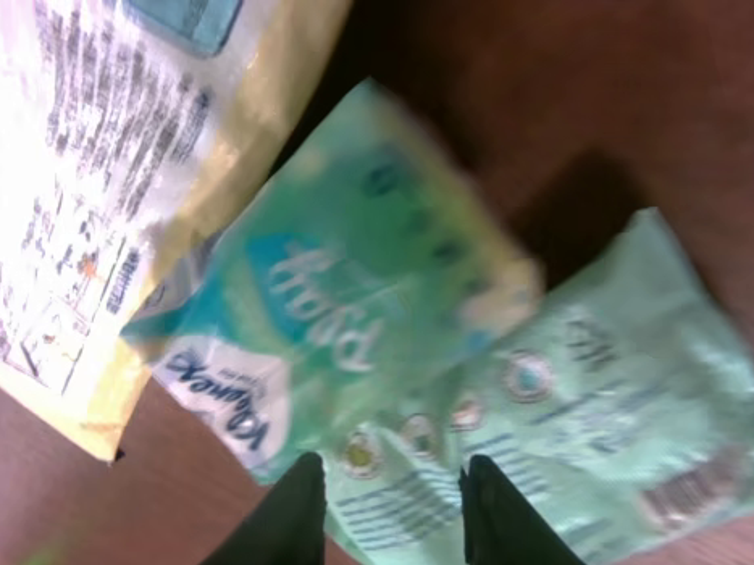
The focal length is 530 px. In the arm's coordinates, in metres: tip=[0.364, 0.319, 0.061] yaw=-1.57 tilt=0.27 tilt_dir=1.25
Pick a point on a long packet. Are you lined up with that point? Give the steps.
Long packet: at (91, 118)
Going straight down, the gripper lands at: (431, 382)
Gap right in the picture: about -0.073 m
Gap up in the picture: about 0.061 m
Picture right, in the arm's axes = (cos(yaw), sin(yaw)) = (cos(-1.57), sin(-1.57)) = (0.001, -1.000)
Picture up, in the arm's axes = (-sin(yaw), cos(yaw)) = (1.000, 0.001)
Move = gap right * picture right + gap up * picture up = -0.073 * (0.001, -1.000) + 0.061 * (1.000, 0.001) = (0.061, 0.073) m
New position = tip + move = (0.364, 0.319) + (0.061, 0.073) = (0.425, 0.392) m
Length of the move = sqrt(0.061^2 + 0.073^2) = 0.095 m
Lined up (within 0.02 m)? 0.095 >= 0.02, so no
